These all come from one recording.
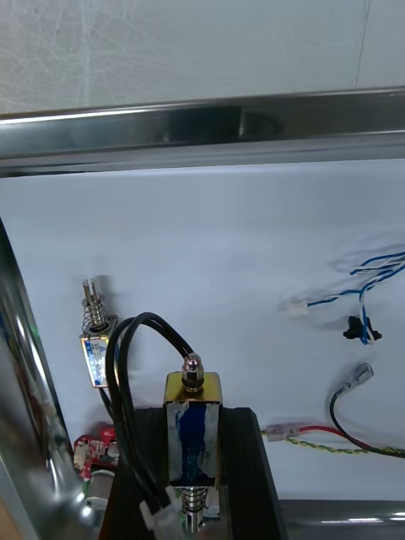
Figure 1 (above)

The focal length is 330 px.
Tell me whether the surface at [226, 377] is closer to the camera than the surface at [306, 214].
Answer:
No.
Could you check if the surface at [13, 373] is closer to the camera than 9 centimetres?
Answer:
No.
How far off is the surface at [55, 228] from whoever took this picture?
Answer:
Roughly 13.6 centimetres.
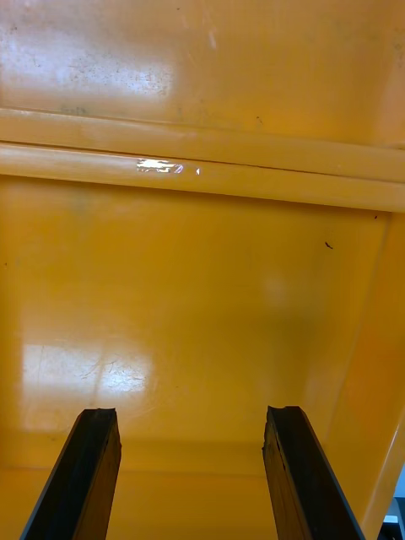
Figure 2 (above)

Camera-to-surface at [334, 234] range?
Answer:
Roughly 24.3 centimetres.
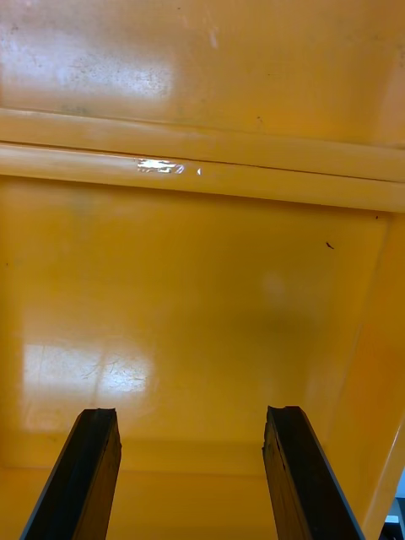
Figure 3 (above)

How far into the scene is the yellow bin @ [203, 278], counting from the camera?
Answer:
Roughly 25.0 centimetres.
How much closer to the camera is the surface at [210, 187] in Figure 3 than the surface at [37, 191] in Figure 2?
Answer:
6.0 centimetres.
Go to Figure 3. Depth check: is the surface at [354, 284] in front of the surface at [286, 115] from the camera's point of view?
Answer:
No.
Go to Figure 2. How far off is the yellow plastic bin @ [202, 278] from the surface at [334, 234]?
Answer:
Roughly 10.3 centimetres.
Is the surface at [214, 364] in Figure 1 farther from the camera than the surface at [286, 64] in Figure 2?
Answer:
No.
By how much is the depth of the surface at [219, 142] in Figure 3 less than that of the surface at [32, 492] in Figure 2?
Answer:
13.1 centimetres.
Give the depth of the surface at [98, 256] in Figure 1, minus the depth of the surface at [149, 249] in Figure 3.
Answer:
-10.0 centimetres.
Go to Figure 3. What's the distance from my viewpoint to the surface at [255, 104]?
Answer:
Roughly 21.5 centimetres.
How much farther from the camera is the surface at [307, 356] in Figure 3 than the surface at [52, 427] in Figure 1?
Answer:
9.5 centimetres.
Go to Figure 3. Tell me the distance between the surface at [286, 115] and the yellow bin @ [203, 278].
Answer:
Roughly 12.7 centimetres.
